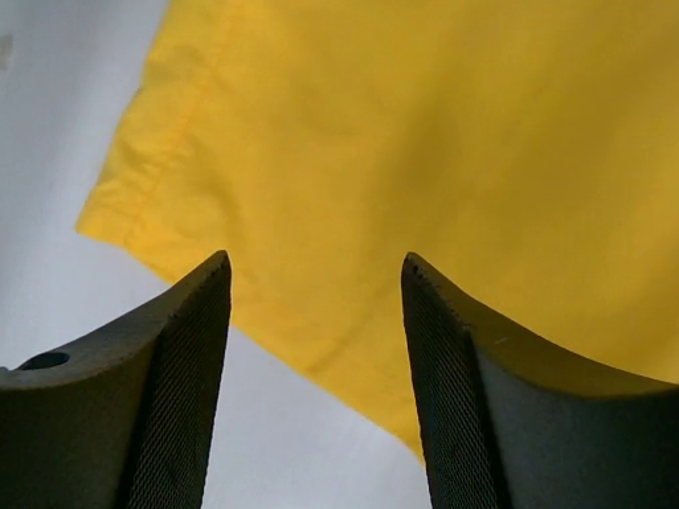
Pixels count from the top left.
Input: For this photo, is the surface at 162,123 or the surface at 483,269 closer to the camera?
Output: The surface at 162,123 and the surface at 483,269 differ in depth, and the closer of them is the surface at 483,269.
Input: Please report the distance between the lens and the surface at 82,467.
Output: The surface at 82,467 lies at roughly 6.0 centimeters from the camera.
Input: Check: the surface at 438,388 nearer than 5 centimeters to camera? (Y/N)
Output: N.
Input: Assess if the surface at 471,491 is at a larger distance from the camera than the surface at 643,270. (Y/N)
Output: N.
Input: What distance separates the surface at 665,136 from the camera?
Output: From the viewpoint of this photo, the surface at 665,136 is 21.9 centimeters away.
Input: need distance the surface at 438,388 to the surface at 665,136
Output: Going straight from the surface at 438,388 to the surface at 665,136 covers 18.0 centimeters.
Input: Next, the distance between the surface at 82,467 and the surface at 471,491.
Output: The real-world distance between the surface at 82,467 and the surface at 471,491 is approximately 5.8 centimeters.
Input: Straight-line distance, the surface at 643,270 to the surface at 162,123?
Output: The straight-line distance between the surface at 643,270 and the surface at 162,123 is 25.1 centimeters.
